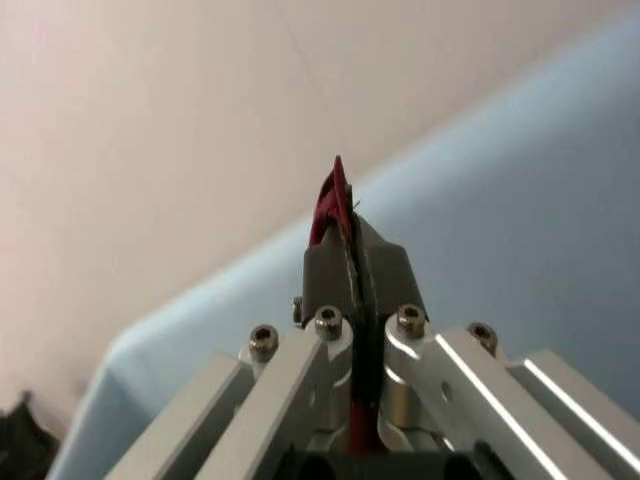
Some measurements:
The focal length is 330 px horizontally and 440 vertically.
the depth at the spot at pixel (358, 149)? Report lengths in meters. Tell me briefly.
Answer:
0.619 meters or so.
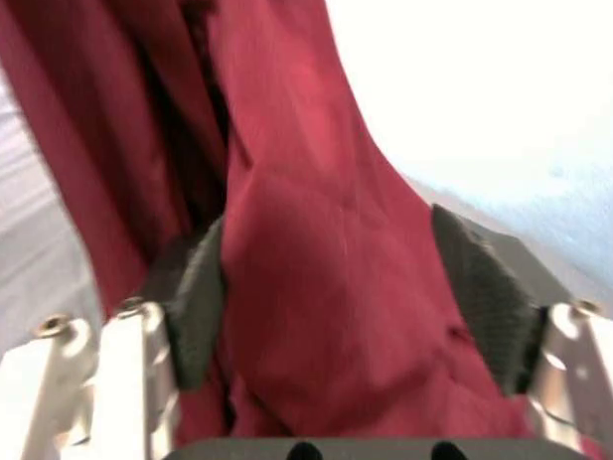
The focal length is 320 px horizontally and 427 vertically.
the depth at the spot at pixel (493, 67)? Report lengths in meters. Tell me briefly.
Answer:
0.419 meters or so.
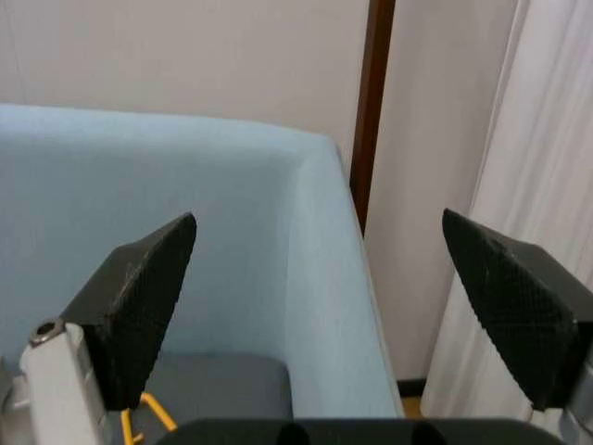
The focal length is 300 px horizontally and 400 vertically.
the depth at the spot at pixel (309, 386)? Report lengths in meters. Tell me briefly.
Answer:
0.418 meters or so.
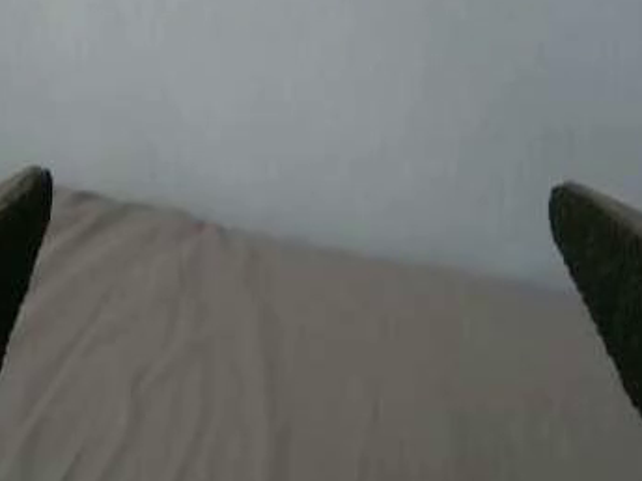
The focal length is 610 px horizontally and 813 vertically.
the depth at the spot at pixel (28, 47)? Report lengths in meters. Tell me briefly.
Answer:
0.717 meters or so.
